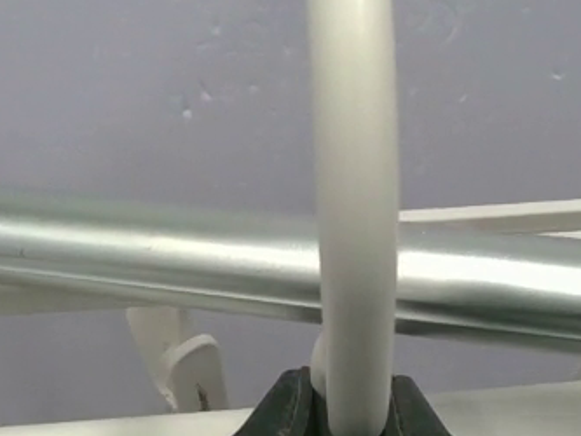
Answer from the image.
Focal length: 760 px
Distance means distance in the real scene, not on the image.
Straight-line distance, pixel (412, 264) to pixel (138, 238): 5.2 centimeters.
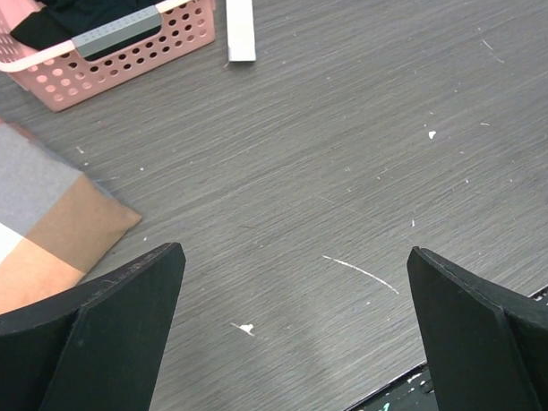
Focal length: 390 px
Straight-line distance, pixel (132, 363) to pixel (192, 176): 29.7 centimeters.
